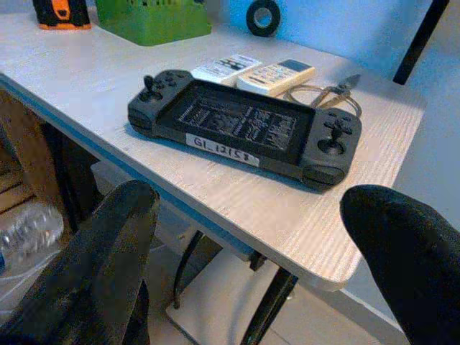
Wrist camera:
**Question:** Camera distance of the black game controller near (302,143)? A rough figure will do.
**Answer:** 10 in.

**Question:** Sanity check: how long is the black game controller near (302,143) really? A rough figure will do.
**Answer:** 8 in.

